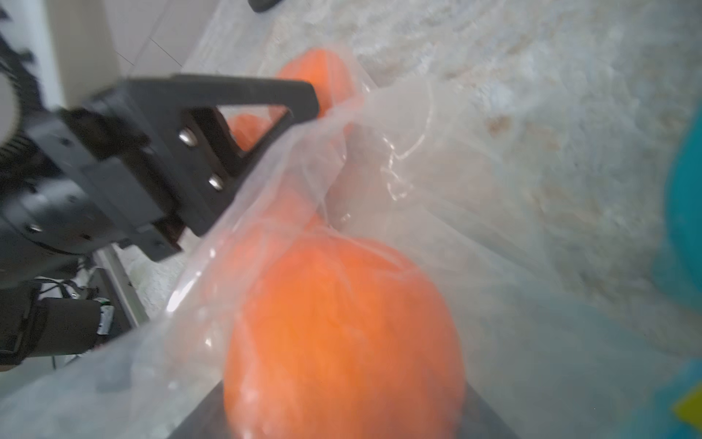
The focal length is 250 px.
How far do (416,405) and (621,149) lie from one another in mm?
184

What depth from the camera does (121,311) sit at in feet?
1.103

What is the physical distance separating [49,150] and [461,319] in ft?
0.703

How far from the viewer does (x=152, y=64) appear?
516 mm

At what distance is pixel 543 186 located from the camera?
155mm

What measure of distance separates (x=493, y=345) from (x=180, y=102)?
0.202 metres

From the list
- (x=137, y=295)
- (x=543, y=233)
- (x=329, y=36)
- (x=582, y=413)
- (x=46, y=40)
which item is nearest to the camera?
(x=46, y=40)

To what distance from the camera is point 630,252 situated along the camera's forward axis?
129mm

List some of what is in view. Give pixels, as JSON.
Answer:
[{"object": "orange", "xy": [341, 335]}]

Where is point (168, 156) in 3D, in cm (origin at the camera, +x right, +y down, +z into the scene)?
(-7.8, -3.1, 11.1)

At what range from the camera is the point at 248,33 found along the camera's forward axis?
399 mm

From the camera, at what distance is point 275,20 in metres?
0.371

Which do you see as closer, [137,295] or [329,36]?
[329,36]

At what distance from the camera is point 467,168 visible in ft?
0.591

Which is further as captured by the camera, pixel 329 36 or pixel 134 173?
pixel 329 36

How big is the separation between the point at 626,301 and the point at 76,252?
0.953ft

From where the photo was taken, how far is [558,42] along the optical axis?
0.577 ft

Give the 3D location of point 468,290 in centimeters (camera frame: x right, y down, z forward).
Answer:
(8.3, 3.6, 15.9)
